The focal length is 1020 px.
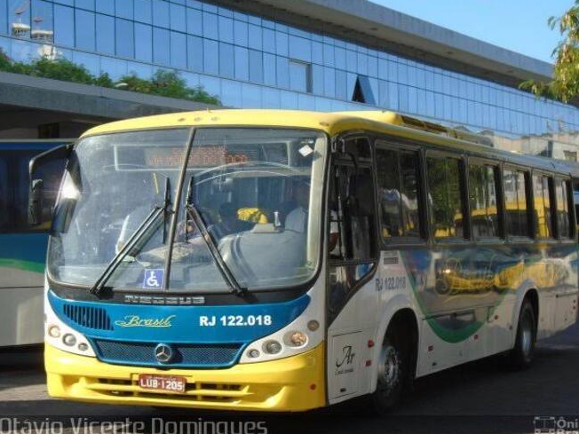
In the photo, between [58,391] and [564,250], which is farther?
[564,250]

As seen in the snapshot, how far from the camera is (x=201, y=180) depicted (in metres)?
8.34

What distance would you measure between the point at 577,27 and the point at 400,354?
929cm

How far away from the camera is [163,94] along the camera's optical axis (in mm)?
34135

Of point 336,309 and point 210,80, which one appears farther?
point 210,80

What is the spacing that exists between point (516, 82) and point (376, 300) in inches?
2244

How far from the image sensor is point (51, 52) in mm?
30473

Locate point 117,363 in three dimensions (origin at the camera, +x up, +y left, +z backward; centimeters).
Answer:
(-117, 137, -811)

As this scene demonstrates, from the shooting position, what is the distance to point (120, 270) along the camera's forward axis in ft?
27.1

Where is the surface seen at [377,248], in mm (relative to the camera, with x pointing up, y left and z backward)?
(-286, -791, -9128)

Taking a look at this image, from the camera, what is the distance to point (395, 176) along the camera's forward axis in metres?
9.87

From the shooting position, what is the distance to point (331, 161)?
328 inches

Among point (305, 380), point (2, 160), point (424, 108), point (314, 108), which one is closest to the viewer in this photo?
point (305, 380)

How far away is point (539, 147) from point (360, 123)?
5608 cm

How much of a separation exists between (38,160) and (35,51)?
72.3 feet

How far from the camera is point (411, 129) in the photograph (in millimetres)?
10642

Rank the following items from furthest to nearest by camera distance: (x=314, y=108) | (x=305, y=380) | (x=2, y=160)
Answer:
(x=314, y=108)
(x=2, y=160)
(x=305, y=380)

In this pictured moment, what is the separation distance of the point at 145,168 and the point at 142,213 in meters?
0.43

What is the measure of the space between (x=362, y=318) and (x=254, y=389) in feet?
4.42

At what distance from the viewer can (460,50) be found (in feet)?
176

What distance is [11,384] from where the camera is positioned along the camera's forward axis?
12007 millimetres

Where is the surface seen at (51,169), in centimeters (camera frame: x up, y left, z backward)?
(62, 314, -1344)

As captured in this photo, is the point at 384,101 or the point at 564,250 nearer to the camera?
the point at 564,250
